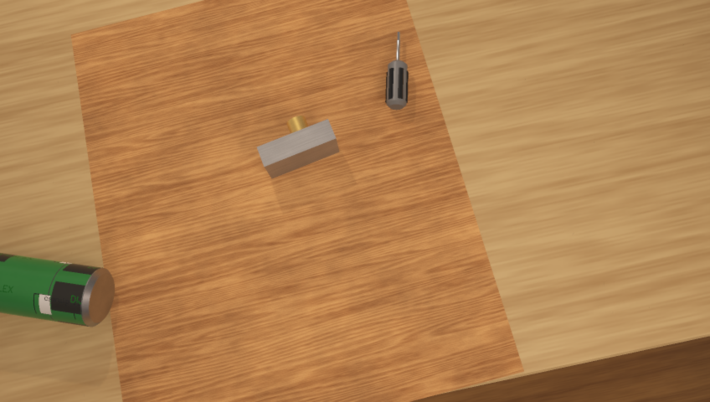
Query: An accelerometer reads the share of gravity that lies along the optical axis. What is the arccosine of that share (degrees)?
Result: 16
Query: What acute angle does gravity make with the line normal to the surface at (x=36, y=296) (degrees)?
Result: 19
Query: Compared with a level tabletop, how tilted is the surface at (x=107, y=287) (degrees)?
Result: 90
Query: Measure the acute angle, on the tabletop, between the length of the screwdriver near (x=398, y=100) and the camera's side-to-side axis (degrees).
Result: 87
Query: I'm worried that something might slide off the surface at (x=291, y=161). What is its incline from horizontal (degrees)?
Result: 90
